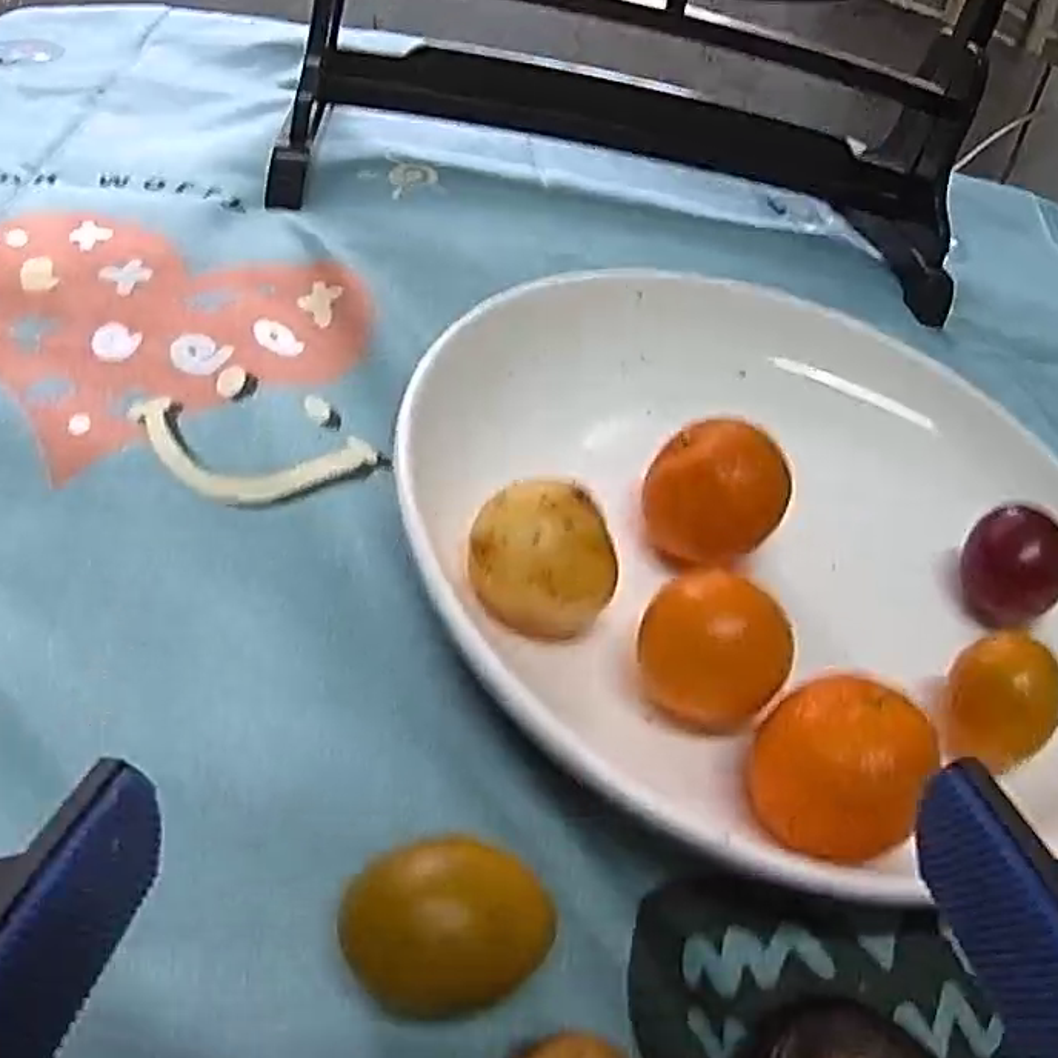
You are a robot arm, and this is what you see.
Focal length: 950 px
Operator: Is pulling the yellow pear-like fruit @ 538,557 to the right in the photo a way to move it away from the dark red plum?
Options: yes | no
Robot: no
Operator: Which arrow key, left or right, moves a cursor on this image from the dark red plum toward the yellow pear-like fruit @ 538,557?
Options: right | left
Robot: left
